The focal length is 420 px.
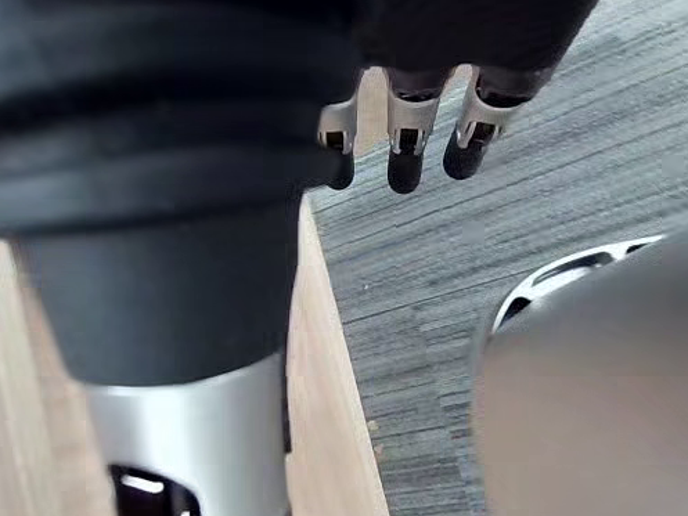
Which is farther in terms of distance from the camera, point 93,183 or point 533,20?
point 533,20

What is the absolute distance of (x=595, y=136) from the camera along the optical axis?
1.805 feet

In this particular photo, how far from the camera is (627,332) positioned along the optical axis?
0.528 ft

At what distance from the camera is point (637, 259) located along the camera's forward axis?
14.2cm

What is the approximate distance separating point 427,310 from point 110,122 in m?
0.591

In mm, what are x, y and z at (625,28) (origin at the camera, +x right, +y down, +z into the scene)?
(358, -293, 551)

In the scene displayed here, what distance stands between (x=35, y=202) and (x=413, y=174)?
190 mm

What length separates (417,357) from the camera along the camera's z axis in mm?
606

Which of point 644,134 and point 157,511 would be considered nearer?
point 157,511

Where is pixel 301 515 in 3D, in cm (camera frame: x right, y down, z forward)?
(-6.2, 36.9, 57.3)

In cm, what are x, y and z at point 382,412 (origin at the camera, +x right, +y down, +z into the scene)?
(5.8, 23.6, 61.7)

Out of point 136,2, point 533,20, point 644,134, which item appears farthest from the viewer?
point 644,134

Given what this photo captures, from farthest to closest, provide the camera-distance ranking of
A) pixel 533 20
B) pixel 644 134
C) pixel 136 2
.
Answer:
1. pixel 644 134
2. pixel 533 20
3. pixel 136 2

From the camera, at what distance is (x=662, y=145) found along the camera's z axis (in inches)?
20.58

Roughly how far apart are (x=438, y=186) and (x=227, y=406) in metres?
0.600

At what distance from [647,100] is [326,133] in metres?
0.561

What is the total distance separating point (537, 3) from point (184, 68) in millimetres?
55

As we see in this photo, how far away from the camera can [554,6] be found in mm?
66

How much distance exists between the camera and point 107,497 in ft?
0.765

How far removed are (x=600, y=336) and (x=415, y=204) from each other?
1.536ft

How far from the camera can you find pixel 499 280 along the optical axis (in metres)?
0.575

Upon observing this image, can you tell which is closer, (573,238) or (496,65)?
(496,65)

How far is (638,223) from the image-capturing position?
523mm
